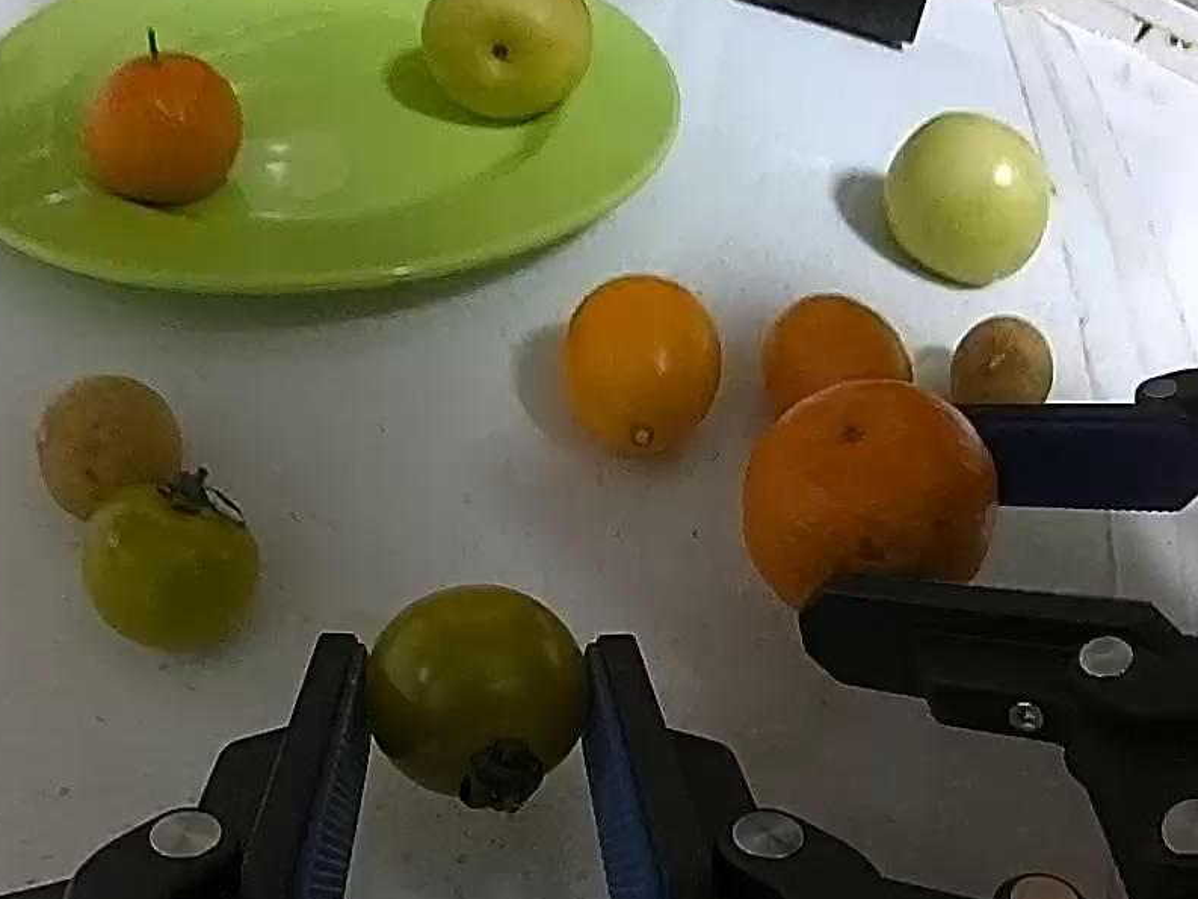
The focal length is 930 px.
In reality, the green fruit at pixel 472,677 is 0.03 m wide.
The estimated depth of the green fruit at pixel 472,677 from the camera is 0.11 m.
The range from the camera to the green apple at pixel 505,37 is 0.24 m.
